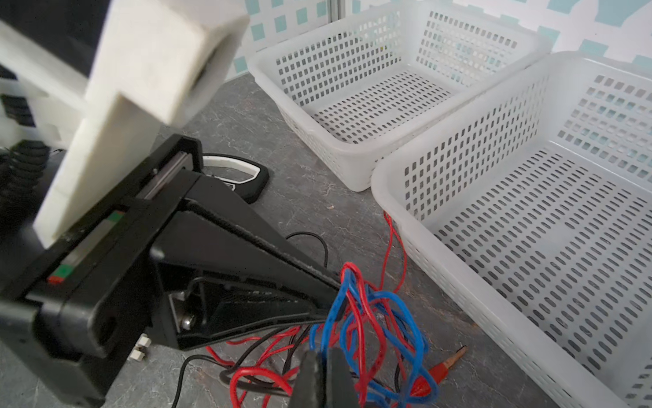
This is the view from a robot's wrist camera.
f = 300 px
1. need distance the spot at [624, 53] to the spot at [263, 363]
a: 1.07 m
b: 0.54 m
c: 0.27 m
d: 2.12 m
b
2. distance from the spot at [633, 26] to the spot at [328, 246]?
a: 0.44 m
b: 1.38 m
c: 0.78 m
a
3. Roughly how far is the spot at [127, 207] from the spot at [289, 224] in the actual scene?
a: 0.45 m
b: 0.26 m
b
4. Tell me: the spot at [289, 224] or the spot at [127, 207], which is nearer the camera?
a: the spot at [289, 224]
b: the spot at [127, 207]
b
